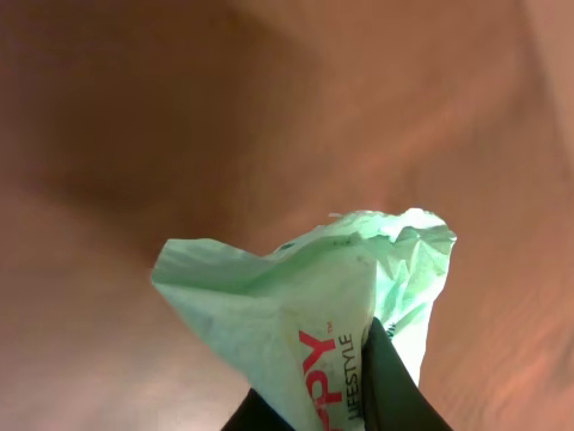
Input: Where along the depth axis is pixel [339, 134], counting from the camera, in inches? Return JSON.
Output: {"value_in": 7.9}
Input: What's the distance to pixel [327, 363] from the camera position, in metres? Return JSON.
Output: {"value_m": 0.069}
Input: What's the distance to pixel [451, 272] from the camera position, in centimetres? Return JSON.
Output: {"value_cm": 24.0}
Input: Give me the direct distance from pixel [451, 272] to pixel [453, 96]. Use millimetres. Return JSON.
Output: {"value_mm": 111}
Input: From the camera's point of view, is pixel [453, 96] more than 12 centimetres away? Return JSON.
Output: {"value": true}
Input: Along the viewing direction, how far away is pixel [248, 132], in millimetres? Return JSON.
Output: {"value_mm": 180}
